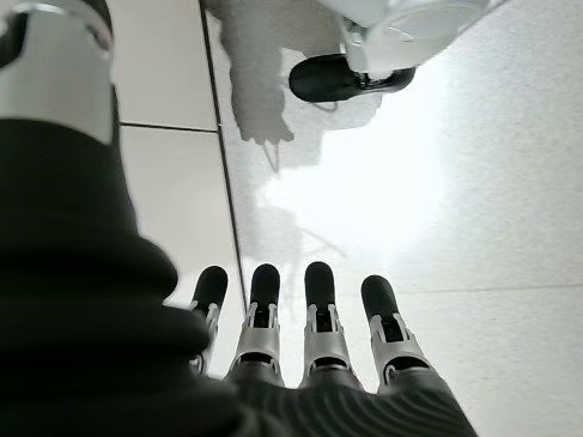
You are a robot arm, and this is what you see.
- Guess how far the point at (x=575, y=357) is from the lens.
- 60.9 cm
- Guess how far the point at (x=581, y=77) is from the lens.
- 53.8 cm
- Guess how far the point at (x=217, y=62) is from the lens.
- 57.9 cm
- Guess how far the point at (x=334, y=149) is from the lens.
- 58.5 cm
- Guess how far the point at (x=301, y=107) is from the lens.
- 57.8 cm
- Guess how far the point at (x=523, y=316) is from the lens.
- 60.4 cm
